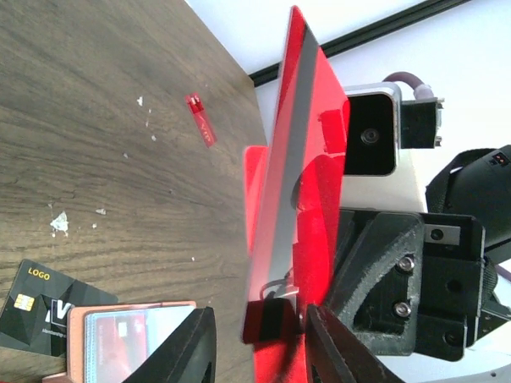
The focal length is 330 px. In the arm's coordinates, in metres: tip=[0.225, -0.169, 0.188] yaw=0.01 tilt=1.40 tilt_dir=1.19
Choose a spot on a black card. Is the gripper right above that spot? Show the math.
Black card: at (35, 305)
Going straight down, the gripper lands at: (261, 326)
Gap right in the picture ≈ 0.039 m (measured in the arm's xy plane; from this camera angle, the point appears left of the landing spot)
Gap up in the picture ≈ 0.056 m
Picture right, in the arm's axes = (cos(yaw), sin(yaw)) = (cos(0.01), sin(0.01)) = (1.000, 0.010)
Picture up, in the arm's axes = (-sin(yaw), cos(yaw)) = (-0.010, 1.000)
Move = gap right * picture right + gap up * picture up = 0.039 * (1.000, 0.010) + 0.056 * (-0.010, 1.000) = (0.038, 0.056) m
Target = tip + move = (0.225, -0.169) + (0.038, 0.056) = (0.263, -0.113) m
Distance to move = sqrt(0.038^2 + 0.056^2) = 0.068 m
Lined up (within 0.02 m)? 0.068 >= 0.02, so no
